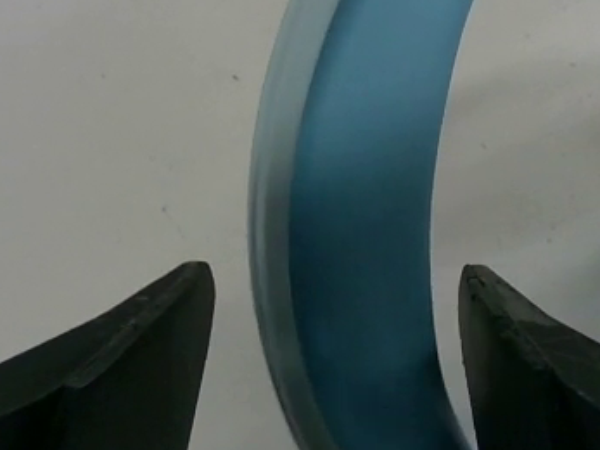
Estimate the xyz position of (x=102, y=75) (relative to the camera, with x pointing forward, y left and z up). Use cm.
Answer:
(42.6, 12.1, 9.3)

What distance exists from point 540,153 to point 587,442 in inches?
11.42

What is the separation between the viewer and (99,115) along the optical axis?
42.9 centimetres

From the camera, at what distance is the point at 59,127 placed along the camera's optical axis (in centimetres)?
44.0

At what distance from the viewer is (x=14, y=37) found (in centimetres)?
44.9

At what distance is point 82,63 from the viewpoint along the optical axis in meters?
0.43

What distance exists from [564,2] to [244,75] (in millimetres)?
179

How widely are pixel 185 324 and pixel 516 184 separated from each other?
9.76 inches

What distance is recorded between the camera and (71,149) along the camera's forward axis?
0.44 m

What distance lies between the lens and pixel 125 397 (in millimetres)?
102

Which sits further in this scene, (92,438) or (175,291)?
(175,291)

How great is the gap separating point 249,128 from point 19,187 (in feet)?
0.55

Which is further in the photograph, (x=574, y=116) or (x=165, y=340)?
(x=574, y=116)

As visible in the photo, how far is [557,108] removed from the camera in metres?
0.33

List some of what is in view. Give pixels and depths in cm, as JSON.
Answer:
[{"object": "headband", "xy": [355, 177], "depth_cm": 11.0}]

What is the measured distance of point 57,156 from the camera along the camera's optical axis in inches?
17.41

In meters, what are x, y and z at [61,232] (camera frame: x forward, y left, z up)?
(0.444, 0.151, -0.005)

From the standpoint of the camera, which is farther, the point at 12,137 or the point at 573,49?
the point at 12,137
